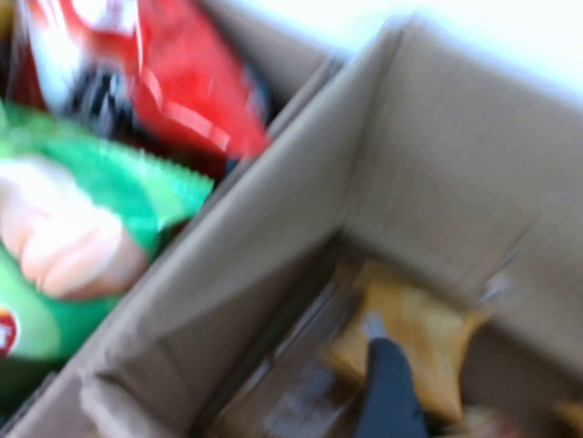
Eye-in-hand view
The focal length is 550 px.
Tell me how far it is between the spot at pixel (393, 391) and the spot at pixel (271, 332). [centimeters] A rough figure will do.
Around 22 centimeters.

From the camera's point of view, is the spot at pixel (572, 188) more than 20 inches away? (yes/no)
No.

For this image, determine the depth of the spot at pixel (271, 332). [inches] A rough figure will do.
Around 12 inches.

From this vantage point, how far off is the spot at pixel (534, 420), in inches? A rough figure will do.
Around 12 inches.

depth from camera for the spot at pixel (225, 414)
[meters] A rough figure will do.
Around 0.28 meters.

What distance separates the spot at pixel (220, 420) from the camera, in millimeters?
Around 282 millimeters.

